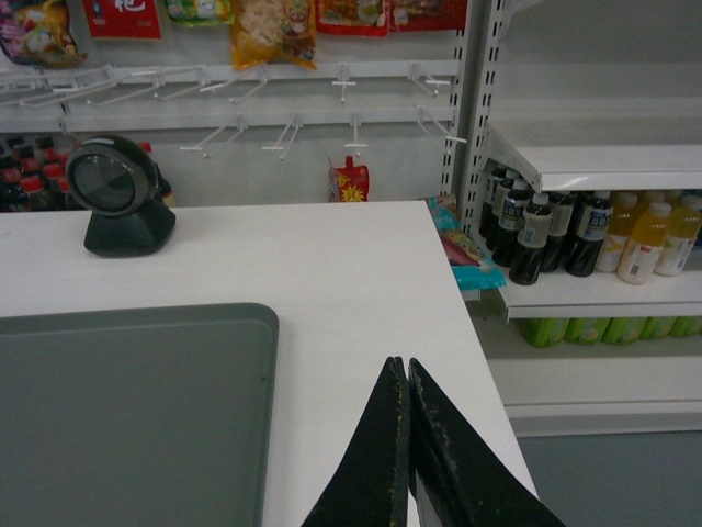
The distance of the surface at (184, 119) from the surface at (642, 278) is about 108.2 centimeters.
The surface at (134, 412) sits 34.2 centimeters from the camera.
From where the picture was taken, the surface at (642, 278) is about 97.9 centimeters away.
